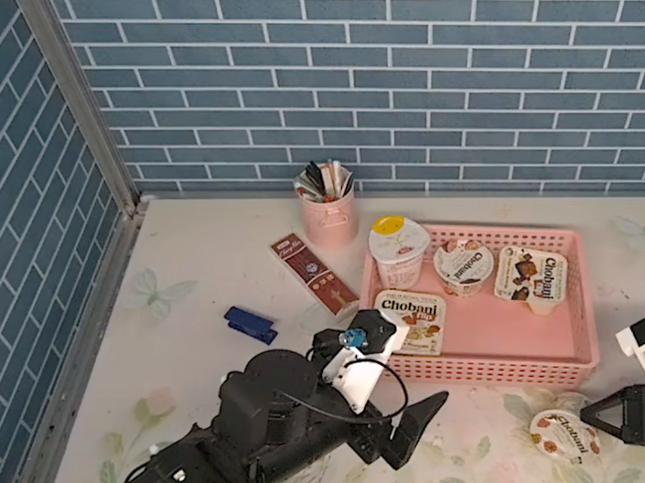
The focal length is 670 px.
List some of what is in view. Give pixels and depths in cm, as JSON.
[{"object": "white yellow yogurt cup", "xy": [400, 244], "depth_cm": 102.6}, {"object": "round Chobani yogurt dark", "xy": [461, 266], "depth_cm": 105.9}, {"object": "square Chobani flip chocolate", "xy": [522, 272], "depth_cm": 106.6}, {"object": "pens in cup", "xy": [316, 182], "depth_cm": 111.4}, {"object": "blue small eraser", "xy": [254, 325], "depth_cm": 103.3}, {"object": "red pencil box", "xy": [321, 280], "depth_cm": 109.3}]
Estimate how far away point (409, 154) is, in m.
1.199
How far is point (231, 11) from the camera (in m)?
0.988
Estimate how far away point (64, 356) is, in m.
1.065
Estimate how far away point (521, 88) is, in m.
1.092
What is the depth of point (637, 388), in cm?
75.6
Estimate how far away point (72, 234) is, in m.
1.093
